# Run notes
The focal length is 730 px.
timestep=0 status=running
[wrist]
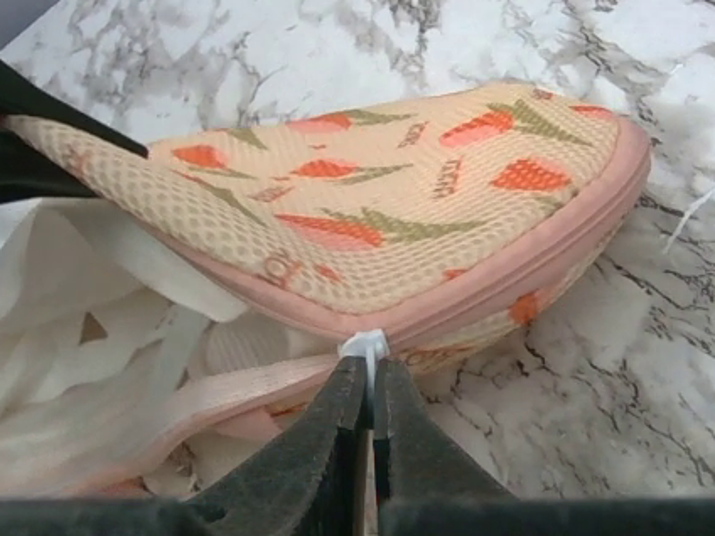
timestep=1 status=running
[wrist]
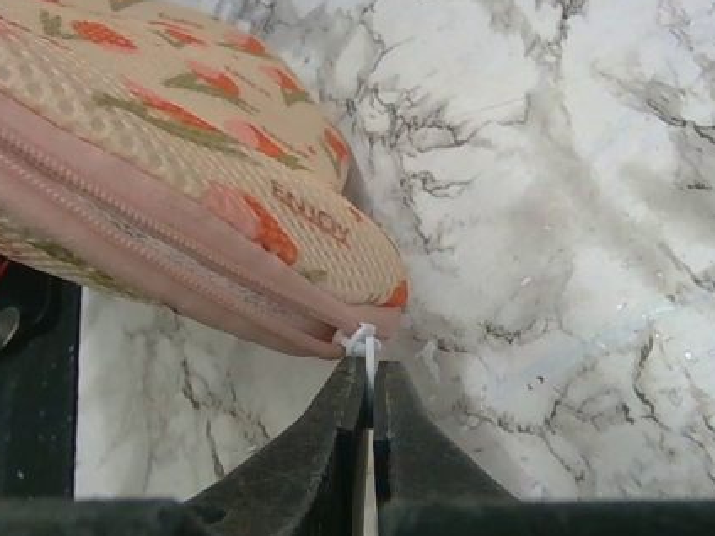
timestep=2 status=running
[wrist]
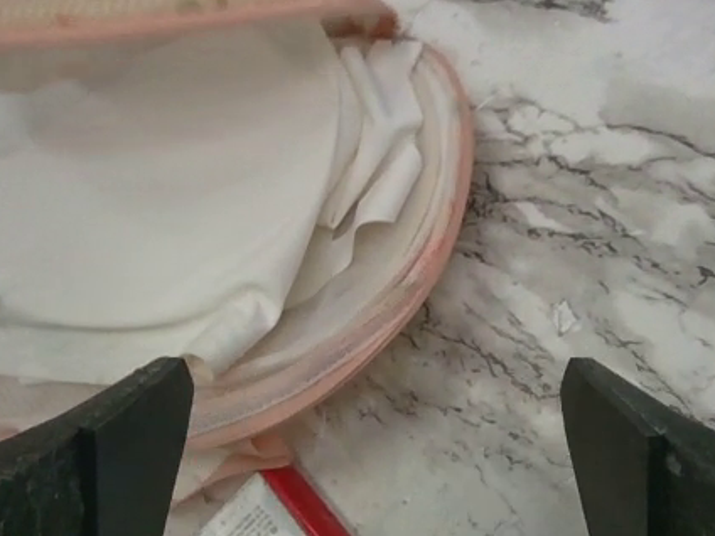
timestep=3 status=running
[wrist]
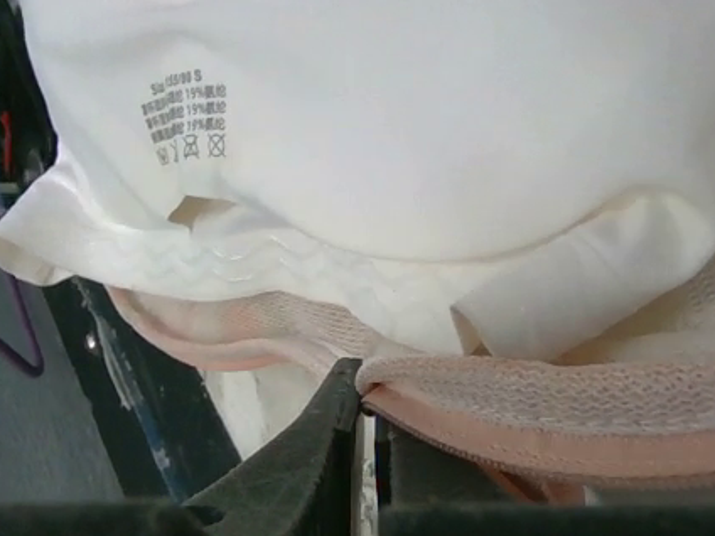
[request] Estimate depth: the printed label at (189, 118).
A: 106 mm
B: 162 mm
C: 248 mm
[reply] B
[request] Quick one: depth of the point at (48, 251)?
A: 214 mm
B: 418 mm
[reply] A
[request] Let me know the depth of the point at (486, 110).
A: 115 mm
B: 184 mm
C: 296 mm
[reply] A
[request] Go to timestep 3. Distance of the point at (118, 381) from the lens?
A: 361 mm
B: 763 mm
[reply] A
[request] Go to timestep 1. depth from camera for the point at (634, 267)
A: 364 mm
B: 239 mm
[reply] B
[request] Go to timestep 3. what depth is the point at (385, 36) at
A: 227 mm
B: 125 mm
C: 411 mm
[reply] B
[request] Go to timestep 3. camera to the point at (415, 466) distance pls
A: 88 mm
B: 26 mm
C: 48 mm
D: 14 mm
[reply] A
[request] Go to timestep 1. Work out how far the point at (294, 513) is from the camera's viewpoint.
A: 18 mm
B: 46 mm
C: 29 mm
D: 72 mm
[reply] D
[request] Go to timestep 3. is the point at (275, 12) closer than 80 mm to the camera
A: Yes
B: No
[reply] B
